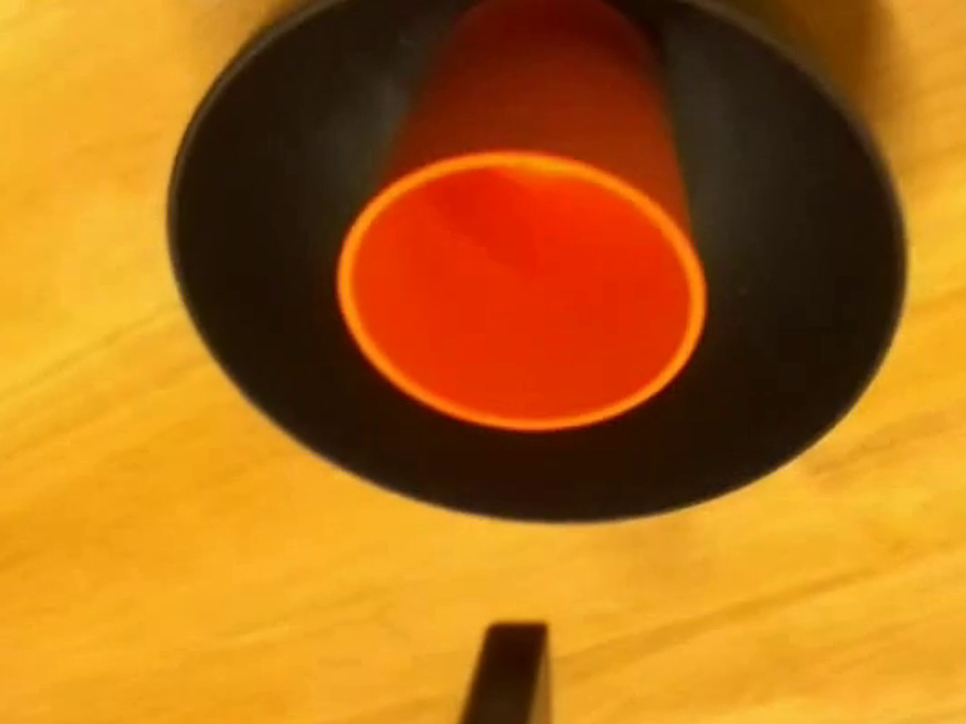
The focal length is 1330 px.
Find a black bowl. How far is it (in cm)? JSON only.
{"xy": [309, 98], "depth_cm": 31.5}
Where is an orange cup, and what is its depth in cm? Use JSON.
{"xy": [520, 265], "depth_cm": 33.0}
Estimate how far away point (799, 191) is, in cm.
33.8
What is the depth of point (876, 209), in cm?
30.9
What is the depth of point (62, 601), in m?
0.545
